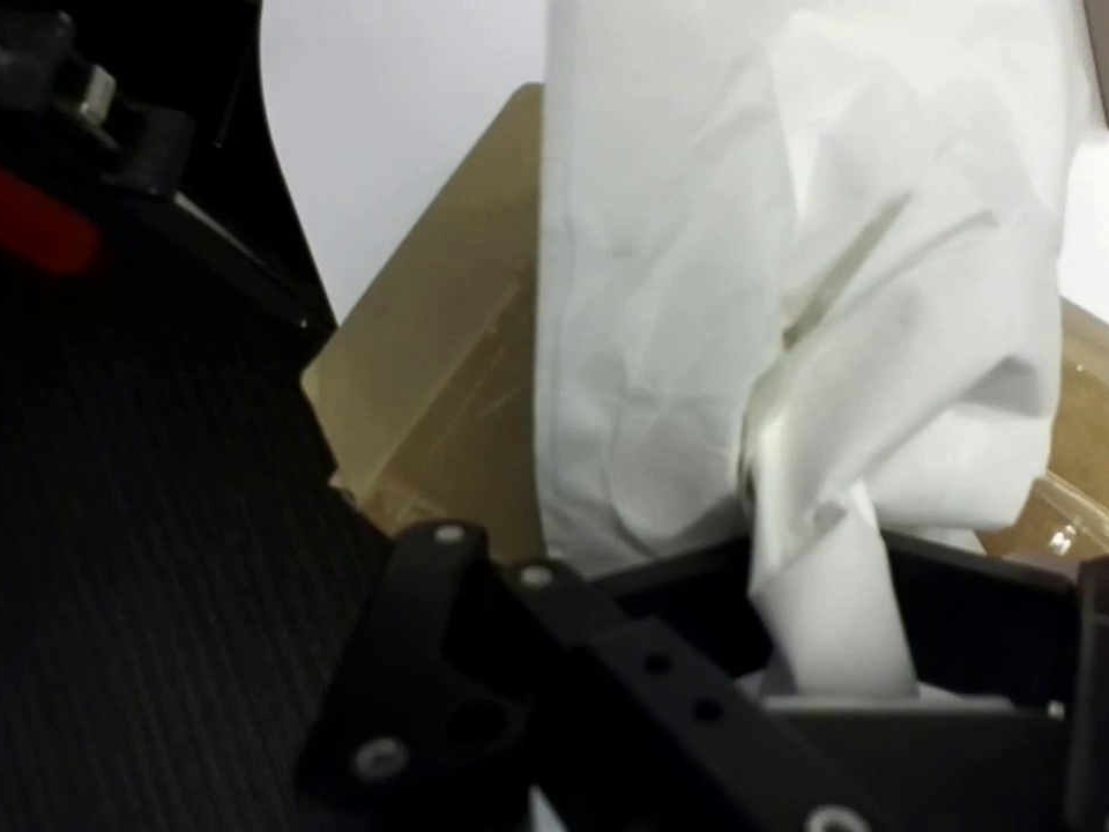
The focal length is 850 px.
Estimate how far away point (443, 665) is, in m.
0.096
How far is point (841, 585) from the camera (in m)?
0.117
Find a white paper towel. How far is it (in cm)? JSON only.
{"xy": [670, 312], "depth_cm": 12.6}
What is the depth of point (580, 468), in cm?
13.3
